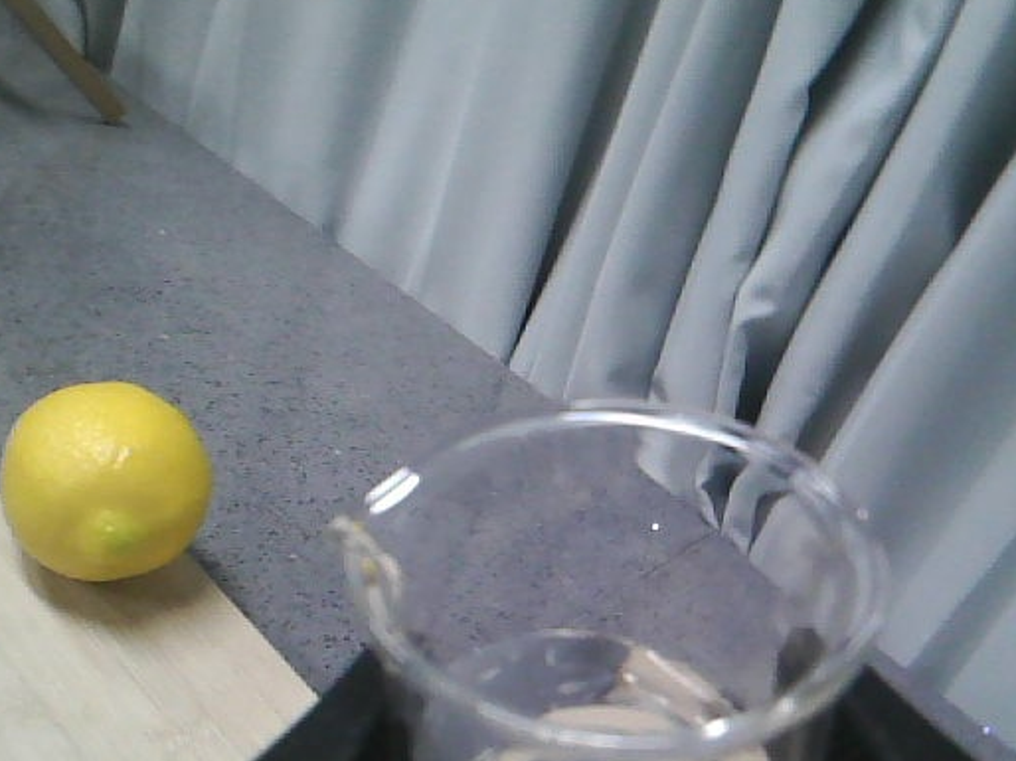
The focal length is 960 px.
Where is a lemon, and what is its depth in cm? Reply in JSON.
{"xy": [103, 461], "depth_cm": 30.9}
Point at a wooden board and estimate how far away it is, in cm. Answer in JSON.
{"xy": [125, 696], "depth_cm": 30.9}
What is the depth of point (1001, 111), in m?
0.488
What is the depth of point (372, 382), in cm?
58.9
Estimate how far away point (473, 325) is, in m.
0.695
